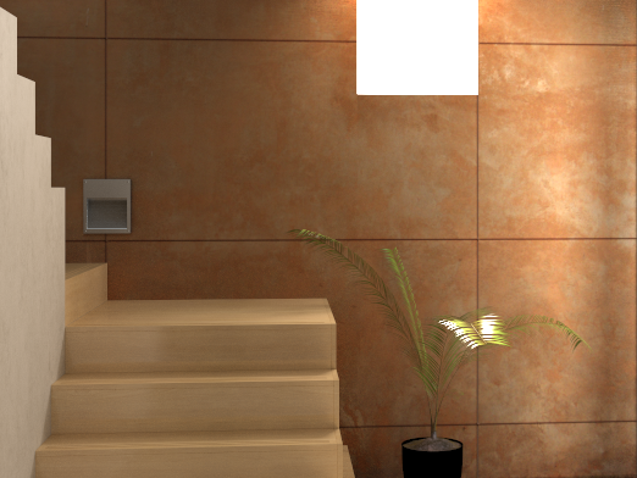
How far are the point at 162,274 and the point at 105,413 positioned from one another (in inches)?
51.9

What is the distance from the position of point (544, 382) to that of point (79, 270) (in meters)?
2.31

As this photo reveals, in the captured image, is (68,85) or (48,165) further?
(68,85)

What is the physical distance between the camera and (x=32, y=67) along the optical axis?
5.22m

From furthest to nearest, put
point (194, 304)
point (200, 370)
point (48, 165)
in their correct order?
point (194, 304) → point (200, 370) → point (48, 165)

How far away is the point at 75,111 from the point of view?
17.2 feet

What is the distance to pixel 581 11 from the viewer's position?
528 cm

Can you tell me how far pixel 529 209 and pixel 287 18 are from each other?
151cm

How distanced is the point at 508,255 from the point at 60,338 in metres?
2.24

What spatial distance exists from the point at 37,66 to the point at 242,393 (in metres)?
2.10

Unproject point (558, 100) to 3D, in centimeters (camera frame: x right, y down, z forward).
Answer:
(119, -69, 530)

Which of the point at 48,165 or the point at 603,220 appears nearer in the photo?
the point at 48,165

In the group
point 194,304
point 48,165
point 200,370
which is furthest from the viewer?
point 194,304

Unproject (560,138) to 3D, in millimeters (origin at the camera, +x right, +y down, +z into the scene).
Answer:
(1206, -501, 5311)

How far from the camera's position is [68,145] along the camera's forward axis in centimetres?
524

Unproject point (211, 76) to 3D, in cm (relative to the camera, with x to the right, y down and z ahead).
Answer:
(-51, -79, 525)

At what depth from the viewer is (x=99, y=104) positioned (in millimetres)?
5240

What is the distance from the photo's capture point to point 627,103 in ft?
17.4

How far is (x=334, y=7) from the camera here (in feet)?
17.2

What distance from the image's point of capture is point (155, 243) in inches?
208

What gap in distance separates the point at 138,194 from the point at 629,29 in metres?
2.56

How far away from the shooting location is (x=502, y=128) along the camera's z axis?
17.4ft
